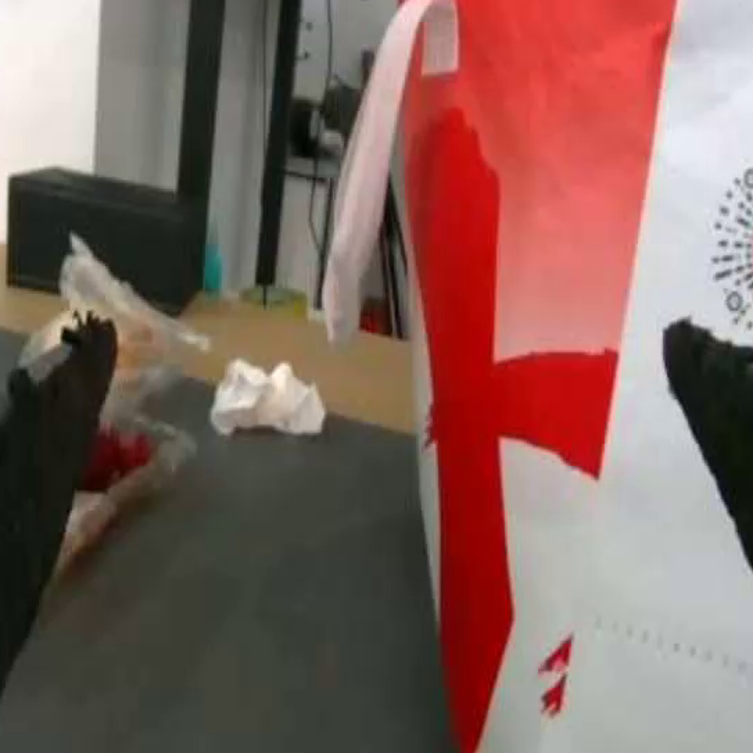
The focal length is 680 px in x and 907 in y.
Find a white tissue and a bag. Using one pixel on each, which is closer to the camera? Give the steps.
White tissue: at (276, 401), depth ≈ 56.2 cm
Bag: at (714, 110), depth ≈ 20.8 cm
Depths: 20.8 < 56.2
Closer: bag
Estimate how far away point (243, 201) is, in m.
1.444
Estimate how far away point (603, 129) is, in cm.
22.0
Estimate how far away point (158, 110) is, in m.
1.039
